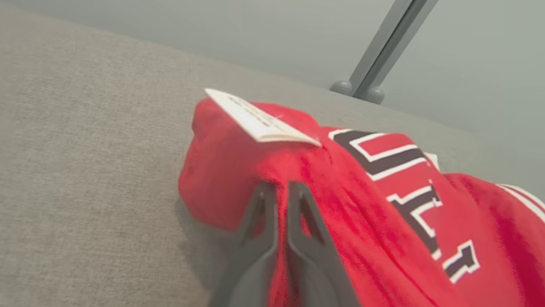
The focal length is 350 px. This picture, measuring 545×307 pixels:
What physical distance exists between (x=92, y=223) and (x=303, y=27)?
50.1 centimetres

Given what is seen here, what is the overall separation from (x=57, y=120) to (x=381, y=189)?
18.0cm

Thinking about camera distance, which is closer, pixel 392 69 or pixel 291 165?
pixel 291 165

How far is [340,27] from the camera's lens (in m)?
0.59

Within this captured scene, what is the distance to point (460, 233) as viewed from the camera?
15.9 cm

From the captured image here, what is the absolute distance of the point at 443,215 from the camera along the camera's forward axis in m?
0.16

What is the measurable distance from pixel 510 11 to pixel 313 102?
1.643ft

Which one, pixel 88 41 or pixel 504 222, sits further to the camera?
pixel 88 41

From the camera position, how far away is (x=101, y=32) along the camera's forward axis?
0.29 meters

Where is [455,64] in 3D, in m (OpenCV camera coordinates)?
(0.347, -0.170, 0.662)

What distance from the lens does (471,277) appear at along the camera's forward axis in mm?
150

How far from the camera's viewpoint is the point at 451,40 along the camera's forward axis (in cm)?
62.7

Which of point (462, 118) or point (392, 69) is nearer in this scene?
point (392, 69)

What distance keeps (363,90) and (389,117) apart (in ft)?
1.15

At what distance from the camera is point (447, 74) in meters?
0.68

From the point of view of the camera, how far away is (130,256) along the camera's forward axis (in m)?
0.16

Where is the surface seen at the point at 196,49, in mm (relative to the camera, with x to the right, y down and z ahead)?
(-125, -169, 594)

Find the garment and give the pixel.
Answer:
(403,266)
